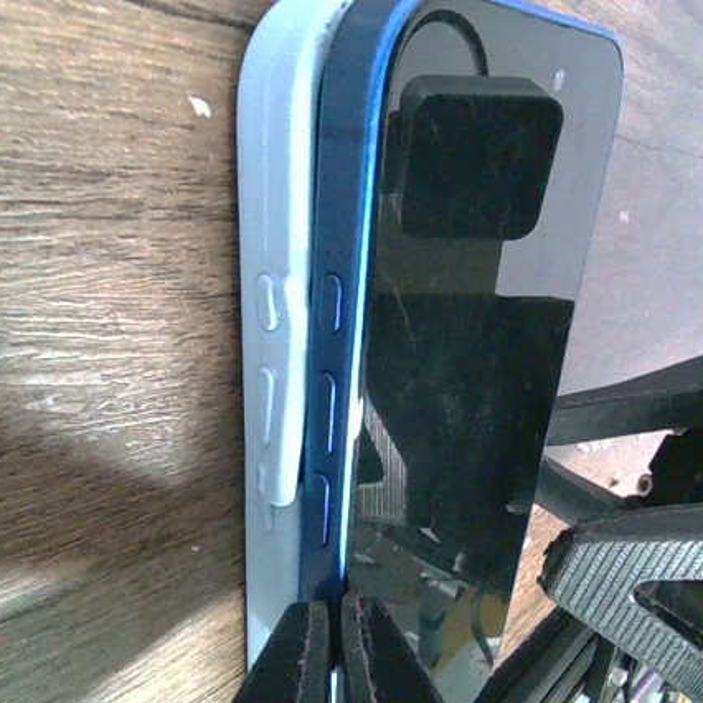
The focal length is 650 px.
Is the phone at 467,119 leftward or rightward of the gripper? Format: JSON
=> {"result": "right"}
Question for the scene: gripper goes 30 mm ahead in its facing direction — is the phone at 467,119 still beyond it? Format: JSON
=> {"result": false}
